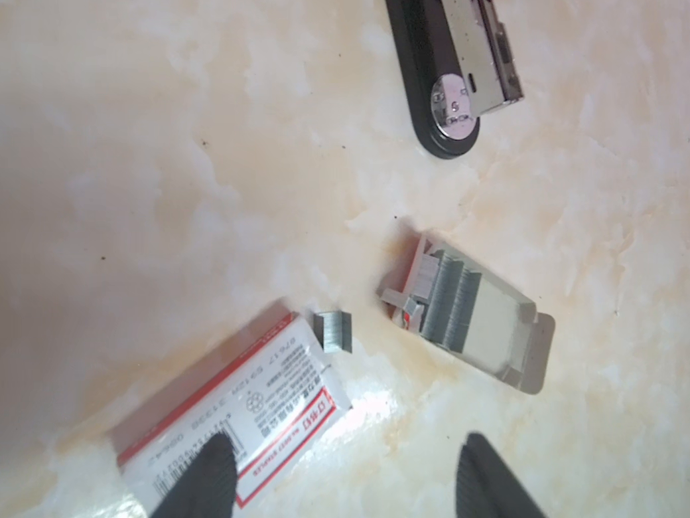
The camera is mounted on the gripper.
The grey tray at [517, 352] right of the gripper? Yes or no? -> yes
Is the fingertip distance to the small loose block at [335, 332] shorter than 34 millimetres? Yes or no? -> no
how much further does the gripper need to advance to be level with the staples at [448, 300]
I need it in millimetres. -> 99 millimetres
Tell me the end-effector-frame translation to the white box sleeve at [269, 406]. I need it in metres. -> 0.024 metres to the left, then 0.035 metres down, then 0.044 metres forward
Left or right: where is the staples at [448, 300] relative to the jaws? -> right
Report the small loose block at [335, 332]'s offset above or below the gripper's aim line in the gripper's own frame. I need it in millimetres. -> 33 millimetres down
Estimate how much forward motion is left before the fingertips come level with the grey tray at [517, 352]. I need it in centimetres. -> 10.9 centimetres
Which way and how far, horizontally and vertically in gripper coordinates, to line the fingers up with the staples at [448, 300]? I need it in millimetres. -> 48 millimetres to the right, then 38 millimetres down
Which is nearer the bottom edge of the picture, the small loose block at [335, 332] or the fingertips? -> the fingertips
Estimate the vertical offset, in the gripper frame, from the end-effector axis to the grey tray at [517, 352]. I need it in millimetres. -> 77 millimetres down
